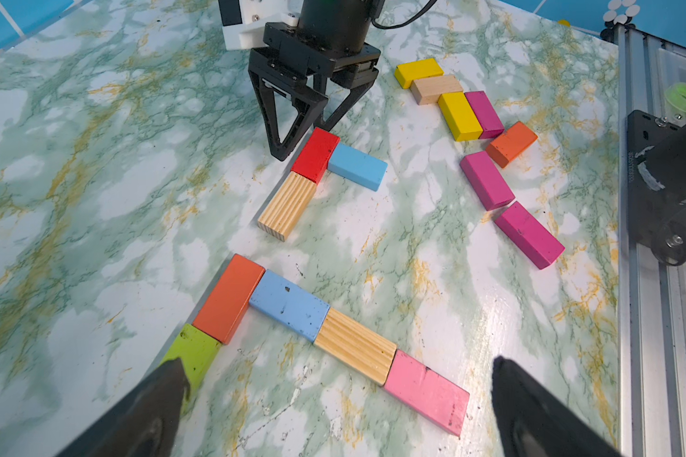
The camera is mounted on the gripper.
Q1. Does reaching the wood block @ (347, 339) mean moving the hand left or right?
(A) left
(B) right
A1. (B)

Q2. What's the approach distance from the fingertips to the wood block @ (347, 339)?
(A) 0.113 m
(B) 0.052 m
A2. (A)

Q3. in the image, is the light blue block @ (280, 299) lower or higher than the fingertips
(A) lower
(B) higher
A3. (B)

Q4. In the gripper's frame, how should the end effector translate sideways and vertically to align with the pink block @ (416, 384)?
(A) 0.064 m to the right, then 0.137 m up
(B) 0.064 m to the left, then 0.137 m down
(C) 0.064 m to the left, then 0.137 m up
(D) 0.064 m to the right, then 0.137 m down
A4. (D)

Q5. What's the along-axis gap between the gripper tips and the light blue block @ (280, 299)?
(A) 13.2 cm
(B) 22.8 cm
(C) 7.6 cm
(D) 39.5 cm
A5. (A)

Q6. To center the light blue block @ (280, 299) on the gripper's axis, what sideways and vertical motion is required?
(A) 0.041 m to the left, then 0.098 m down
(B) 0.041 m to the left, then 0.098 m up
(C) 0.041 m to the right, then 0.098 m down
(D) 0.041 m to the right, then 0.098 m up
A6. (A)

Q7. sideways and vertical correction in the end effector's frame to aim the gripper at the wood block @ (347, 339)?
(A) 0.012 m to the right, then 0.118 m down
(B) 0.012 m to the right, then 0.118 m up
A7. (A)

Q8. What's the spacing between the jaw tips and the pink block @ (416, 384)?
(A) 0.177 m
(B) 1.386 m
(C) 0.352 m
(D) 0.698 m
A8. (A)

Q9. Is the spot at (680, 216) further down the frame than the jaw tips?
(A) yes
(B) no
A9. (B)

